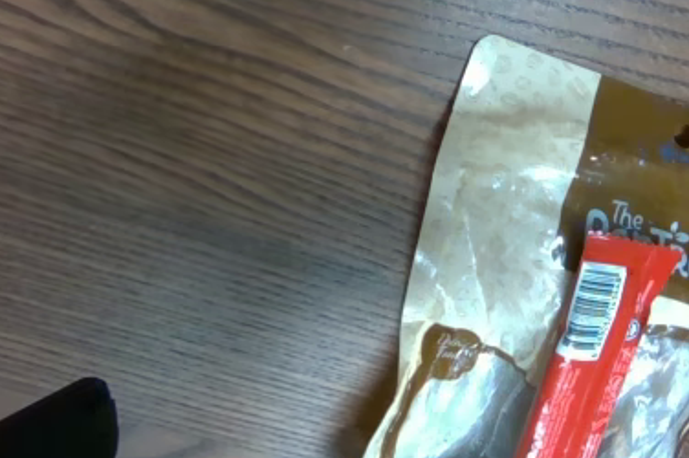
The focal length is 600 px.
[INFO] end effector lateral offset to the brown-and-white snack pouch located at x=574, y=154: 0.052 m right.
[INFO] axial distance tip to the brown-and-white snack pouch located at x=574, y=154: 0.115 m.
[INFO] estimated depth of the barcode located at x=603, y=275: 0.190 m.
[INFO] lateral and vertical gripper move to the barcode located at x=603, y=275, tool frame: 0.059 m right, 0.032 m down.
